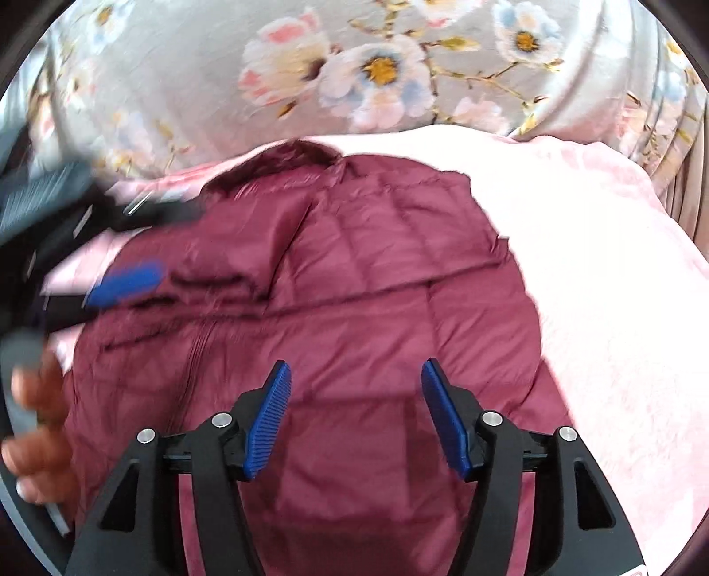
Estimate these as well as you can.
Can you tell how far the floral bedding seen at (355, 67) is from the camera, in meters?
0.365

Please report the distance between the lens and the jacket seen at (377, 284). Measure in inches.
8.0

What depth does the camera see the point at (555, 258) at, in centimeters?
22.1

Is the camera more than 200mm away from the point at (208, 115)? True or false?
True

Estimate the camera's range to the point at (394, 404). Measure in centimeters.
15.0

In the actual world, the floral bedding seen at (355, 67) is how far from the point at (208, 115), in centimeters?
30.4

